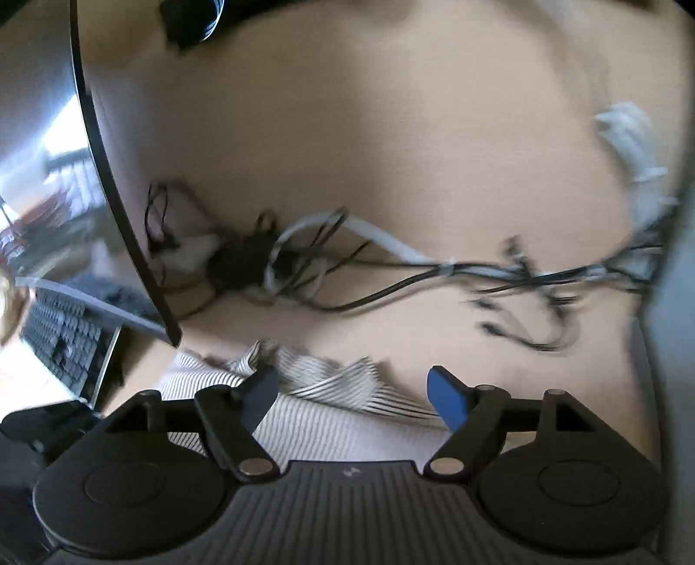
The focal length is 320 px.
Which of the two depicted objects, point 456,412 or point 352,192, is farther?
point 352,192

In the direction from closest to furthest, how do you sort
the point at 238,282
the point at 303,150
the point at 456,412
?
the point at 456,412
the point at 303,150
the point at 238,282

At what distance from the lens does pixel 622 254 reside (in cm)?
24.0

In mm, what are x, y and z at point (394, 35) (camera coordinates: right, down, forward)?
(41, -228, 214)

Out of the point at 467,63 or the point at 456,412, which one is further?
the point at 467,63

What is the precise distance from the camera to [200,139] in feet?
1.134

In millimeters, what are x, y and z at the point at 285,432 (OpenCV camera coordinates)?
(-43, 93, 210)

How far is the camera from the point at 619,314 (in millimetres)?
246

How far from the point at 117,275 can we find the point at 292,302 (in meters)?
0.190

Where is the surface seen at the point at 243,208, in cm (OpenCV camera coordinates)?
(-13.5, -11.6, 39.8)

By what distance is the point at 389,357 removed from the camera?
27.7 centimetres

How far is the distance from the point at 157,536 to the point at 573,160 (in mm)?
353

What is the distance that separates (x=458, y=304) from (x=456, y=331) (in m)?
0.034

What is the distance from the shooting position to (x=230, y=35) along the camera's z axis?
0.244 meters

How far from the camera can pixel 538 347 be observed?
24.9 centimetres

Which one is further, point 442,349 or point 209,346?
point 209,346

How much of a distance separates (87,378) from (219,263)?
221 mm

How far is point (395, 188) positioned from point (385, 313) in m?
0.129

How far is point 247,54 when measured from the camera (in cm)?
25.8

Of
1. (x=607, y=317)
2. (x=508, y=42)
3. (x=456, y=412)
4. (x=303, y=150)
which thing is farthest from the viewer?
(x=303, y=150)

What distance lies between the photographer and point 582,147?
21.8 centimetres

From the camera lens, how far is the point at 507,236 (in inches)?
12.26

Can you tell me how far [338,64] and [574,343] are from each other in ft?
1.102
